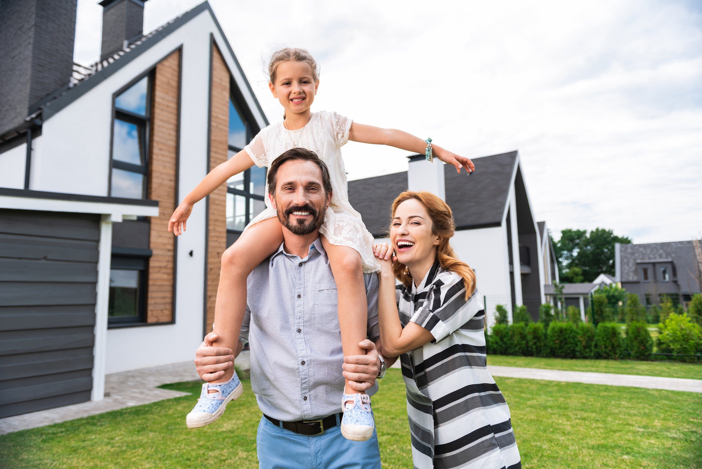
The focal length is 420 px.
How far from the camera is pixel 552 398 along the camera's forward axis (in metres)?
6.56

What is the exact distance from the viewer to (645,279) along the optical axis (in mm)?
38531

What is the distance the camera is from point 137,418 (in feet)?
18.5

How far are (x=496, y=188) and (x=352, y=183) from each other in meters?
7.44

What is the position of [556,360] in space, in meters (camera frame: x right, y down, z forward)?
(5.30, 3.24, 10.84)

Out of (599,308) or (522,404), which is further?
(599,308)

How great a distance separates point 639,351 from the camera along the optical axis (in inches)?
415

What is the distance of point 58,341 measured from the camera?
19.9 ft

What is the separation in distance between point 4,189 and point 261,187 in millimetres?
7436

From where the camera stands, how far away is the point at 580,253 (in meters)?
67.7

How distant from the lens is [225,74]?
12.4 meters

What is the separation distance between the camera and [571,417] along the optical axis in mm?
5559

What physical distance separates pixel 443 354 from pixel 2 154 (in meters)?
11.1

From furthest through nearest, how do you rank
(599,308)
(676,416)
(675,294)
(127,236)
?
(675,294), (599,308), (127,236), (676,416)

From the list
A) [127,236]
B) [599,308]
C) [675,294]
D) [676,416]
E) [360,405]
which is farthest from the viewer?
[675,294]

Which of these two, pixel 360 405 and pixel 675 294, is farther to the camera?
pixel 675 294

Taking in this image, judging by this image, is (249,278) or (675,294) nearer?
(249,278)

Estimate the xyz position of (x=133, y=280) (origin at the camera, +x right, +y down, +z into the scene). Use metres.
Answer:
(-5.08, 1.06, 9.79)

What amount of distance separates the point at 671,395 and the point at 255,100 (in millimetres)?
12194

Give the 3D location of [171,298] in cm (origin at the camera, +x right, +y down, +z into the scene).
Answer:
(-445, 159, 1039)

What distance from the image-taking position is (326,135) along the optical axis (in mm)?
2168

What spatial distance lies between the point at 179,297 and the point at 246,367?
3.96 m

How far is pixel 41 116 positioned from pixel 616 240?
76221mm
